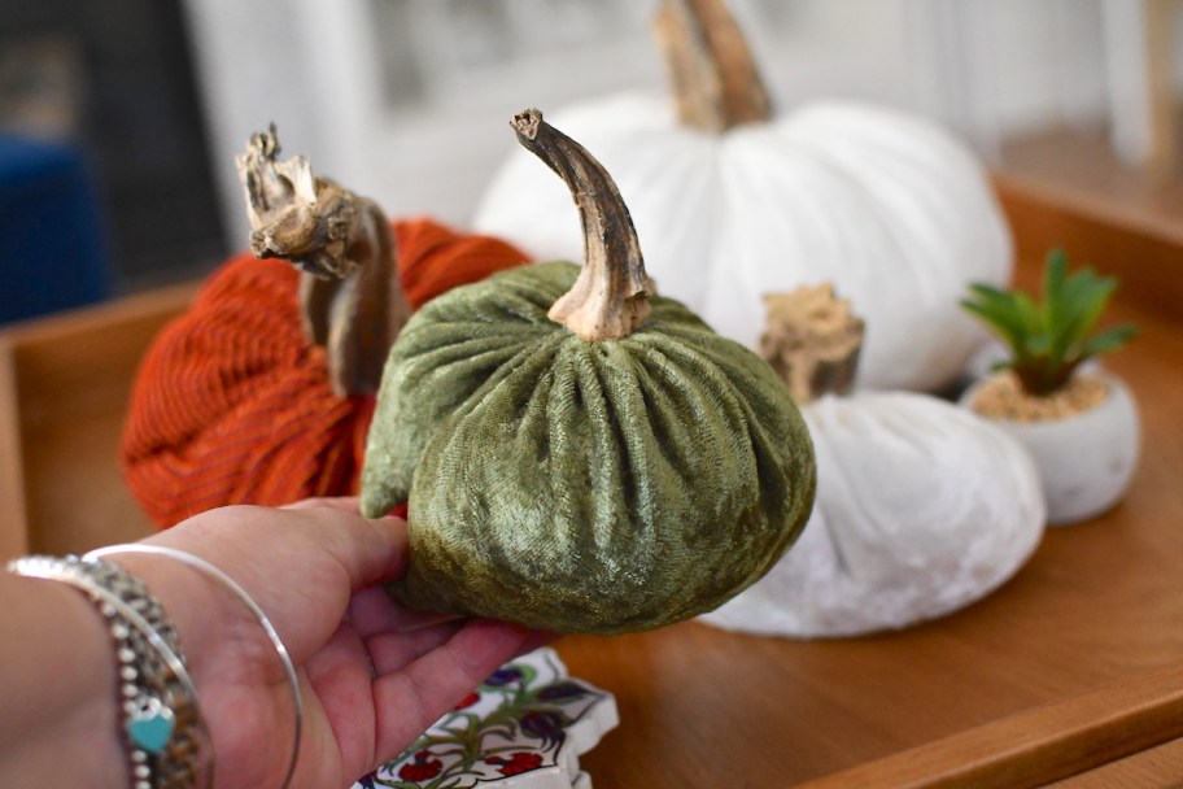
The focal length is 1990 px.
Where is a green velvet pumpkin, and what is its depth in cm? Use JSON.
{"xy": [580, 460], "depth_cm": 54.9}
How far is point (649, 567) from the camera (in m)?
0.55
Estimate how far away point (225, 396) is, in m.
0.69
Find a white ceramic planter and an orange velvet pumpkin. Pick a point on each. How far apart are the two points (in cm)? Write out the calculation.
White ceramic planter: at (1082, 453), depth: about 69.1 cm
Orange velvet pumpkin: at (266, 383), depth: about 68.9 cm
Gap in the image plane: about 28.4 cm
Depth gap = 69.1 - 68.9 = 0.2 cm
Total distance = sqrt(gap in the image plane^2 + depth gap^2) = sqrt(28.4^2 + 0.2^2) = 28.4 cm
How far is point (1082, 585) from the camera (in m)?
0.66
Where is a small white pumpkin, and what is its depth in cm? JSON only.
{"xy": [895, 518], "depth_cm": 64.0}
